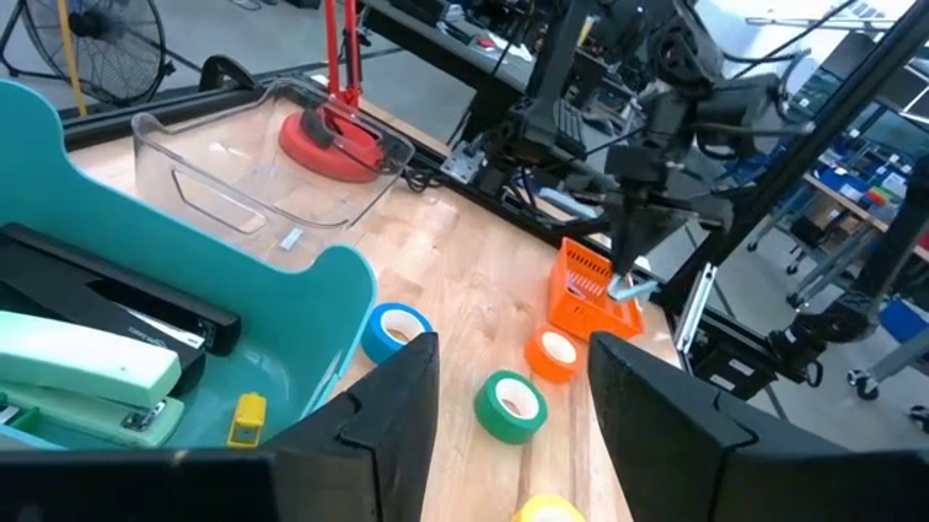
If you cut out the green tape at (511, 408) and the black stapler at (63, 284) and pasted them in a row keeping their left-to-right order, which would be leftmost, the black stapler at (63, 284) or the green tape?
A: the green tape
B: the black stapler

B

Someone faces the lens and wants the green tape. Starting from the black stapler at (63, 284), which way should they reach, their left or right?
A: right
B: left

B

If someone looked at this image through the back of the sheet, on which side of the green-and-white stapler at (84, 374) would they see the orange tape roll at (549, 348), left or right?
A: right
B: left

B

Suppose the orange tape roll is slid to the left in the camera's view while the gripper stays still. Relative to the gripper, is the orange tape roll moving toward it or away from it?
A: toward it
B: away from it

A

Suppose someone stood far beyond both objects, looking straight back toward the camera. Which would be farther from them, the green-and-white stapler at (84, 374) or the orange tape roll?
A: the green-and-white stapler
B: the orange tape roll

A

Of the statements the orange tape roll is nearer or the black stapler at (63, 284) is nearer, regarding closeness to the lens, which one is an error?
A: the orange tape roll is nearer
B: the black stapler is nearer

A

